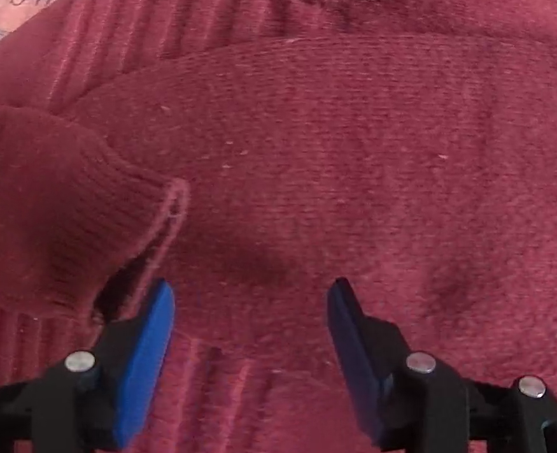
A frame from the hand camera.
point (13, 85) z-depth:
21 centimeters
point (261, 136) z-depth:
15 centimeters
point (42, 366) z-depth:
18 centimeters
point (291, 209) z-depth:
15 centimeters
point (364, 55) z-depth:
14 centimeters
point (67, 55) z-depth:
19 centimeters
